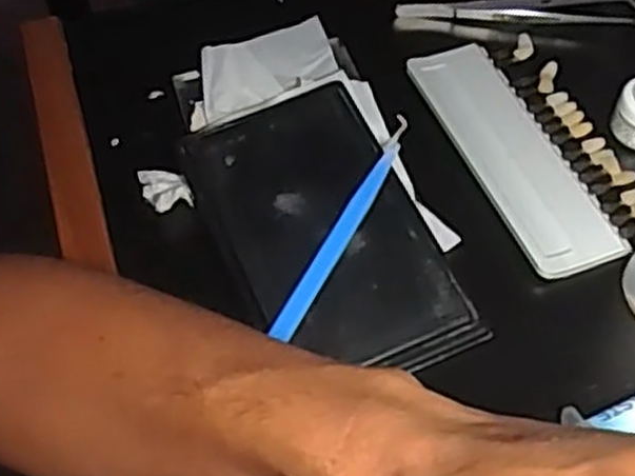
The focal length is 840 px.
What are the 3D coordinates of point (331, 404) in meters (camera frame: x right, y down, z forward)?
(0.004, 0.050, 0.257)

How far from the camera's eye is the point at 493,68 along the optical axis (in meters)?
0.480

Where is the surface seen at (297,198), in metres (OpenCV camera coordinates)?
(-0.010, -0.019, 0.406)

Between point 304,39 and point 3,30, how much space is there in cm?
148.2

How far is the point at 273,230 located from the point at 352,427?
0.546ft

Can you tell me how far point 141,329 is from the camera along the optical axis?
0.298m

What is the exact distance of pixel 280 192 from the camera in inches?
16.01

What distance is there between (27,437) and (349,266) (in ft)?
0.509

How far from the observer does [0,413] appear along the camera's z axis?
1.056 feet

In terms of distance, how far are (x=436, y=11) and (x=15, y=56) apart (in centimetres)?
152.2

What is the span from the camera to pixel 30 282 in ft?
1.058

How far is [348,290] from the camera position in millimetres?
385

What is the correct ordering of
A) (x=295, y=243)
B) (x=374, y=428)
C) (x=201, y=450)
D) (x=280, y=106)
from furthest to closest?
(x=280, y=106), (x=295, y=243), (x=201, y=450), (x=374, y=428)

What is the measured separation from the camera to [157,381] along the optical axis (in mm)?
280

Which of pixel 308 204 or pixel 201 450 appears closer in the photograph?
pixel 201 450

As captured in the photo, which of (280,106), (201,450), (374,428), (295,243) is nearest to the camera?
(374,428)

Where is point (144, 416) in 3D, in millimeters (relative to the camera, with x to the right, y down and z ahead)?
(-59, 61, 288)

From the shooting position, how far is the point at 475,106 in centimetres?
46.0

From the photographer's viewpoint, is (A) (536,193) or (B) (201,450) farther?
(A) (536,193)

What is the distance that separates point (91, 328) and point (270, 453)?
87 millimetres

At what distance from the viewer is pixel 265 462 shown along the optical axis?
25.9 cm

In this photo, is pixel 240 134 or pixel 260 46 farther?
pixel 260 46

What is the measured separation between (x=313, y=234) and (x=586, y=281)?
133mm
